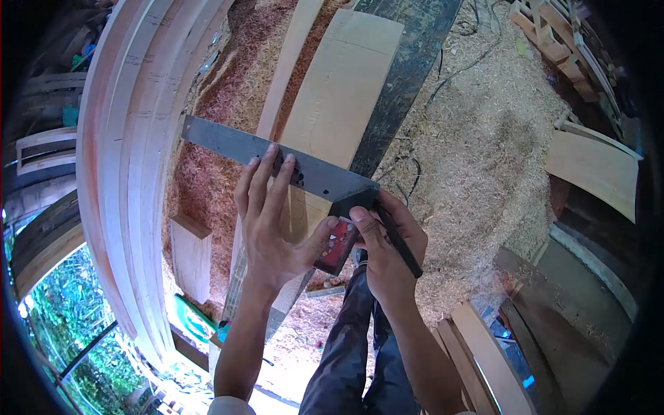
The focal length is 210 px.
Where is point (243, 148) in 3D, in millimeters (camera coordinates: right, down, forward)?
(-104, -75, 245)

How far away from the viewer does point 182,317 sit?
4.183 ft

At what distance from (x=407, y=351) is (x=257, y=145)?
31.4 centimetres

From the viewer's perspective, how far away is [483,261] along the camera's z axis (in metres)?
0.75

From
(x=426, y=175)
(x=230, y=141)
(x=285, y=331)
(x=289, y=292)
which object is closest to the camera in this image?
(x=230, y=141)

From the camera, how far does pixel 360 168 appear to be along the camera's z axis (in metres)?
0.26

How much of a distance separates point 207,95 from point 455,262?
1.26m

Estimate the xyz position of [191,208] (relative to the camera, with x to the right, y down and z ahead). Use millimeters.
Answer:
(-579, 3, 780)

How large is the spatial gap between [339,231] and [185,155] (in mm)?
801

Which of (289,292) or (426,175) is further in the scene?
(426,175)

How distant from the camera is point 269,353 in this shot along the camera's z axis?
4.426 ft

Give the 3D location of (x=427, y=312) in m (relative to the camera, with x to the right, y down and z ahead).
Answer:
(0.513, 0.530, 0.905)

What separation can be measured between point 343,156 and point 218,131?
17.3 centimetres

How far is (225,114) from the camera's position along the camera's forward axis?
2.184ft

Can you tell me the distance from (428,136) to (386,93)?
0.58 meters

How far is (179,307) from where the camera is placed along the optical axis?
120.5 cm

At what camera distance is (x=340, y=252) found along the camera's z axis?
251 millimetres

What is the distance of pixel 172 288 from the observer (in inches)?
57.61

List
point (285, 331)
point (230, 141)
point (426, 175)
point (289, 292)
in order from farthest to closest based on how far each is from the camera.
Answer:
point (285, 331), point (426, 175), point (289, 292), point (230, 141)

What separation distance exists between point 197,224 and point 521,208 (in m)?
1.41

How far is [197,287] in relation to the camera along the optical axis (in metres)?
0.83
